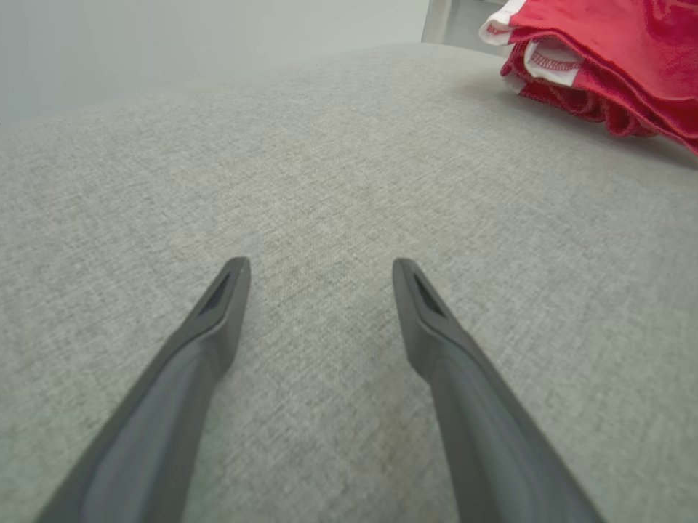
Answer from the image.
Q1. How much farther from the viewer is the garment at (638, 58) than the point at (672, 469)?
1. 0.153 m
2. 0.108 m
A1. 1. 0.153 m

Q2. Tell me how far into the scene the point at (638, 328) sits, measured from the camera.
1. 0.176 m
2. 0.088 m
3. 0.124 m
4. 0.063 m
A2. 3. 0.124 m

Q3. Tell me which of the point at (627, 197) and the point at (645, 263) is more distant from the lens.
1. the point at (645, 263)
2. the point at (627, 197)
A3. 2. the point at (627, 197)

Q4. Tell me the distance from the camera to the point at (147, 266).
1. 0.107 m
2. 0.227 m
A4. 1. 0.107 m

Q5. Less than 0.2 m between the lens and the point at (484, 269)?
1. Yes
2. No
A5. 1. Yes

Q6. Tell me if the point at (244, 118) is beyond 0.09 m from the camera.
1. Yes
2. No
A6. 1. Yes

